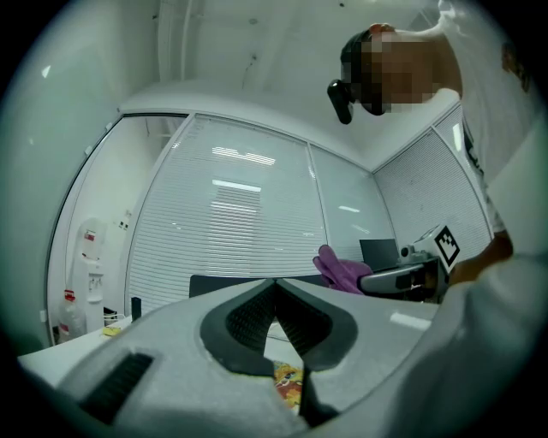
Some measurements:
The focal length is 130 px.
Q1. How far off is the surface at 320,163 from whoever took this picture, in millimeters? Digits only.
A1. 1259

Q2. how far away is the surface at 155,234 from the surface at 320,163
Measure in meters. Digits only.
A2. 1.48

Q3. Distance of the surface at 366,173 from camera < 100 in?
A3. Yes

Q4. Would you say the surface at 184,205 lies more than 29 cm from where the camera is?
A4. Yes

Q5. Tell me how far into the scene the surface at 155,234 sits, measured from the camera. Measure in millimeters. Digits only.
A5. 545

